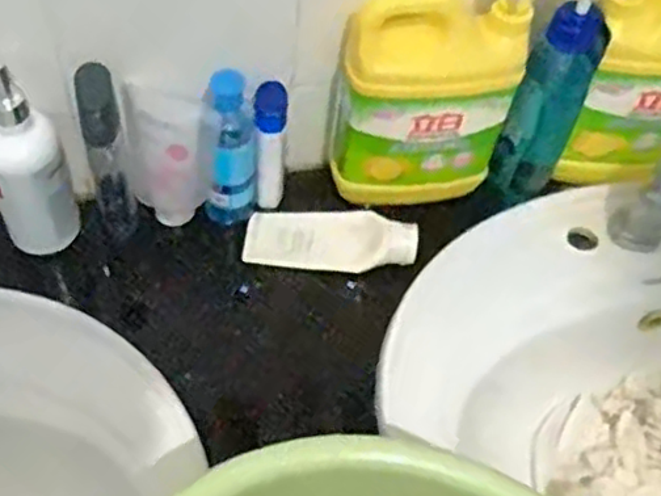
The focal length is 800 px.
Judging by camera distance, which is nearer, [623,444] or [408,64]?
[408,64]

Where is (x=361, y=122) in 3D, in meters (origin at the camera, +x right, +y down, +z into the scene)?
(0.025, -0.107, 0.697)

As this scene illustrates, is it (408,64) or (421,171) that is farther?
(421,171)

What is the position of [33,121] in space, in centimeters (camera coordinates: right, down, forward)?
(-24.4, -10.5, 63.5)

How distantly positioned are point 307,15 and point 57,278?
1.129ft

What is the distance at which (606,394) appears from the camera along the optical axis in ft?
2.683

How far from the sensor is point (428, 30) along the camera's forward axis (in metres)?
0.641

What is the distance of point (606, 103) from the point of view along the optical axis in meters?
0.734

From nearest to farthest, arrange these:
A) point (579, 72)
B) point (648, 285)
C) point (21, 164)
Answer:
point (21, 164) → point (579, 72) → point (648, 285)

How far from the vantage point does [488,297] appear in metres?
0.733

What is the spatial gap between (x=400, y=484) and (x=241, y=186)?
1.131ft

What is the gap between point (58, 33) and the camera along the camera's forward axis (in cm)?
67.3

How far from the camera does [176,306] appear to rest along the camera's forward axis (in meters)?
0.762

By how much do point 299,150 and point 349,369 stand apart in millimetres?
281

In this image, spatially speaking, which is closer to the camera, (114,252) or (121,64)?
(121,64)

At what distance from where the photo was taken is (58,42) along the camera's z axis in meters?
0.677

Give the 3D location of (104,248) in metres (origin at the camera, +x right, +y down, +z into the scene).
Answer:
(-0.219, 0.000, 0.754)

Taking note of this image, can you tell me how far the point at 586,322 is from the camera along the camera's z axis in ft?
2.461

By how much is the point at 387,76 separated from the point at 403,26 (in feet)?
0.142

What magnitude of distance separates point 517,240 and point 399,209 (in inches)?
4.70

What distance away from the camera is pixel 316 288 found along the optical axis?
2.449 feet

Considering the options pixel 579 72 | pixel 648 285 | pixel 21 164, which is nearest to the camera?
pixel 21 164

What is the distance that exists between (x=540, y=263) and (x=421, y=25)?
0.827ft
